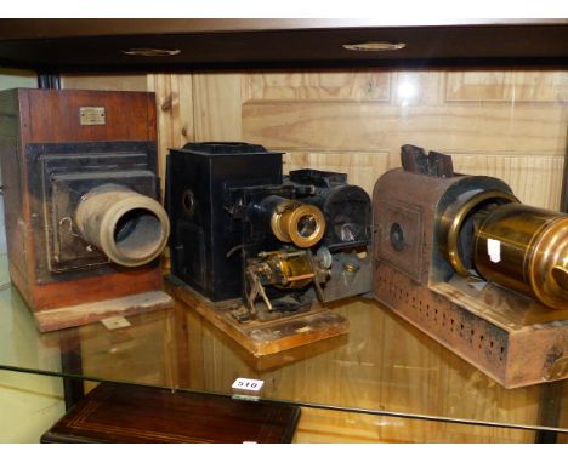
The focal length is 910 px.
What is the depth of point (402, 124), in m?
1.468
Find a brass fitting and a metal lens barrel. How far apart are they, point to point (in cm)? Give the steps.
Brass fitting: at (297, 223), depth: about 118.6 cm
Metal lens barrel: at (123, 224), depth: about 127.9 cm
Difference across the image: about 24.4 cm
Depth difference = 127.9 - 118.6 = 9.3 cm
Straight-line distance = sqrt(difference across the image^2 + depth difference^2) = sqrt(24.4^2 + 9.3^2) = 26.1 cm
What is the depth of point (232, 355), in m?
1.205
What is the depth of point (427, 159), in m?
1.299
